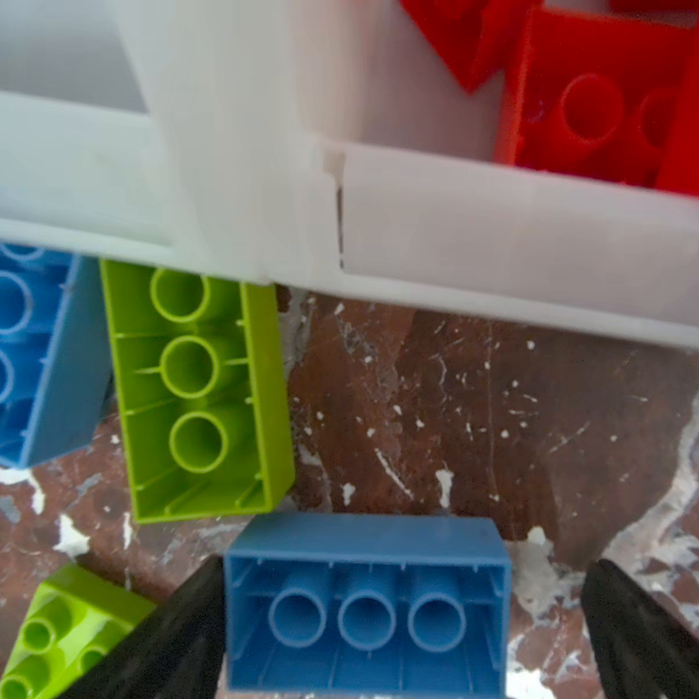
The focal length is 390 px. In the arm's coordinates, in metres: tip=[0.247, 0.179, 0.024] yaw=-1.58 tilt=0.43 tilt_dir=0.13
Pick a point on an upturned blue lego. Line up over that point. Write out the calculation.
Upturned blue lego: at (365, 604)
Where the gripper would land: (399, 576)
Gap right in the image ≈ -0.008 m
Gap up in the image ≈ -0.006 m
Image right, in the arm's axes = (cos(yaw), sin(yaw)) = (cos(-1.58), sin(-1.58)) = (-0.009, -1.000)
Image up, in the arm's axes = (-sin(yaw), cos(yaw)) = (1.000, -0.009)
Move = gap right * image right + gap up * image up = -0.008 * (-0.009, -1.000) + (-0.006) * (1.000, -0.009) = (-0.006, 0.008) m
Target = tip + move = (0.247, 0.179) + (-0.006, 0.008) = (0.241, 0.187) m
Length of the move = sqrt((-0.006)^2 + 0.008^2) = 0.010 m
Lined up before moving (within 0.02 m)? 0.010 < 0.02, so yes
